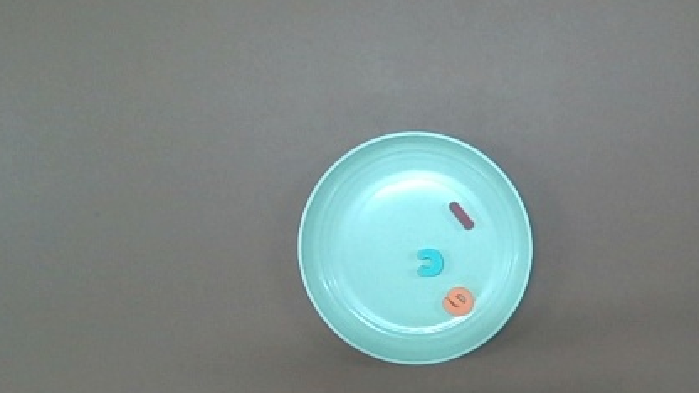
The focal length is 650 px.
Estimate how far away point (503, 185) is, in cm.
54.5
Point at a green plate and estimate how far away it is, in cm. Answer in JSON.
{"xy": [414, 220], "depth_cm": 56.5}
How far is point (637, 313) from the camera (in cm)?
58.2
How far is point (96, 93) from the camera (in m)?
0.557
